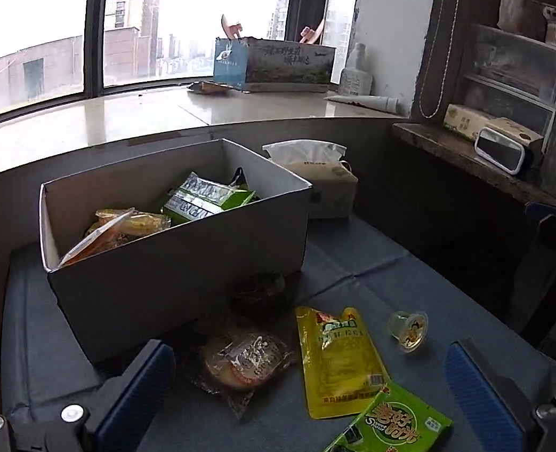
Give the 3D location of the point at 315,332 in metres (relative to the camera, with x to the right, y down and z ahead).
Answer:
(0.037, 0.107, 0.318)

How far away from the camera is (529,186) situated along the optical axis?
0.51 m

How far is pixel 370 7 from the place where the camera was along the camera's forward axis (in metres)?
0.80

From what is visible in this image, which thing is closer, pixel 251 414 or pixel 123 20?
pixel 251 414

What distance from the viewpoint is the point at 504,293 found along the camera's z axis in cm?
113.5

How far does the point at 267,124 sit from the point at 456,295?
0.44 m

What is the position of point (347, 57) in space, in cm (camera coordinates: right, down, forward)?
(20.2, -52.2, 90.1)

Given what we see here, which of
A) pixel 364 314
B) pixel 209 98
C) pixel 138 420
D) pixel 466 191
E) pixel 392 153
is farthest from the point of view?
pixel 466 191

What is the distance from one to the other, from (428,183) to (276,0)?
0.86 meters

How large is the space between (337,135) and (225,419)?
60.5 cm

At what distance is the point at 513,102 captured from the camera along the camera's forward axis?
69.3cm

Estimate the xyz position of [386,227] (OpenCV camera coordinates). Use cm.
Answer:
(33.5, 0.3, 98.1)

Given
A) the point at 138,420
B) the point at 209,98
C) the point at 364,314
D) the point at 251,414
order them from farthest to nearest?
the point at 209,98 > the point at 364,314 > the point at 251,414 > the point at 138,420

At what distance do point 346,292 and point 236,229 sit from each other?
0.544ft

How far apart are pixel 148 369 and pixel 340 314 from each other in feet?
1.00

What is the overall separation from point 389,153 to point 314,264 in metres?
0.51

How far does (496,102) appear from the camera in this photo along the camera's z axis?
0.74m

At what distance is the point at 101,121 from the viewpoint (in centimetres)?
56.3

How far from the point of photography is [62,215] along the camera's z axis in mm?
375

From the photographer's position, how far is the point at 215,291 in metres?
0.34

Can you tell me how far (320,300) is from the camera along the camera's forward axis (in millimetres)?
383

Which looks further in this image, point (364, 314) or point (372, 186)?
point (372, 186)

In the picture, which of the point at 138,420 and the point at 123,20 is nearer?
the point at 138,420
